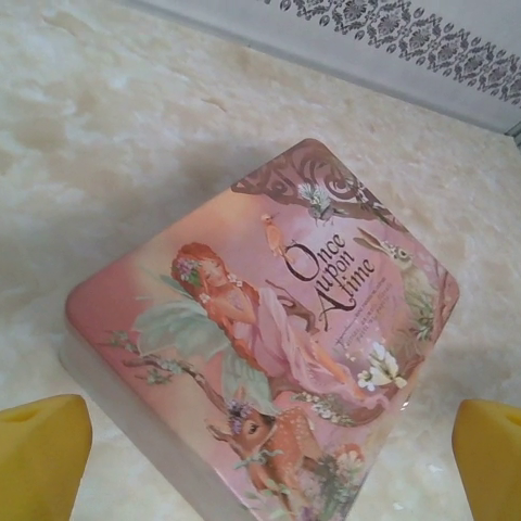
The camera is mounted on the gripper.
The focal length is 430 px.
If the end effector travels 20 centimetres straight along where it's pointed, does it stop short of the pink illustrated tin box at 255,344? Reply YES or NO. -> NO
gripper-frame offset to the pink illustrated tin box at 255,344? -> 0.9 centimetres to the left, then 7.3 centimetres down, then 12.5 centimetres forward
